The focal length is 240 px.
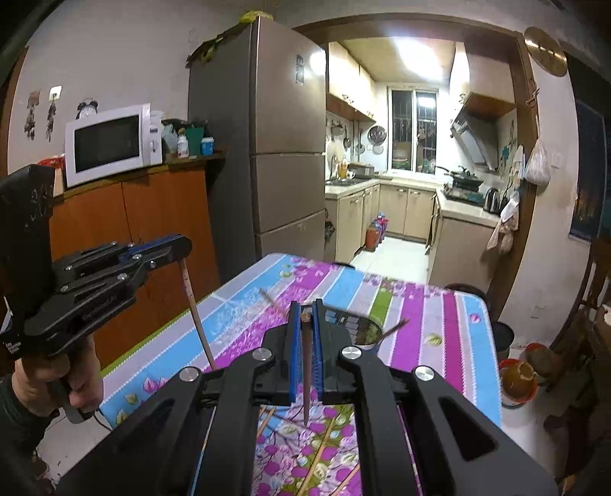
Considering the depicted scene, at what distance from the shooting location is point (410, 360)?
0.417 m

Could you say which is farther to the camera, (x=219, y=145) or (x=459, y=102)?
(x=459, y=102)

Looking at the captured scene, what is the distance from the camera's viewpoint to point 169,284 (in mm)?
920

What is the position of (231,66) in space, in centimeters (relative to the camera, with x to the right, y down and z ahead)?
(-35.5, -87.5, 80.5)

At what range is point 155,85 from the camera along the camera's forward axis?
0.844 meters

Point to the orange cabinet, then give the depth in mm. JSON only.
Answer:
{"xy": [152, 217], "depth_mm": 794}

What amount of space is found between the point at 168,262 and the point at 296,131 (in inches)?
42.71

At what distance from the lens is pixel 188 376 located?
6.3cm

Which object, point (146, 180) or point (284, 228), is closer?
point (146, 180)

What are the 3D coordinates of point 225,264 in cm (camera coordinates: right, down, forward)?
(-45.8, 7.1, 126.4)

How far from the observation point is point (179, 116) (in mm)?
1066

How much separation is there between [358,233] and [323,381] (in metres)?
2.468

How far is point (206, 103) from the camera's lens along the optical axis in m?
0.980

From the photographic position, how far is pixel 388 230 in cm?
316.4

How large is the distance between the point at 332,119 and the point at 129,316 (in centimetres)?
288.1

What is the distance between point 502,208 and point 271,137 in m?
1.718

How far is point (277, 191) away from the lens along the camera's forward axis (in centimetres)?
105.0

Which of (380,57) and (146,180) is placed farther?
(380,57)
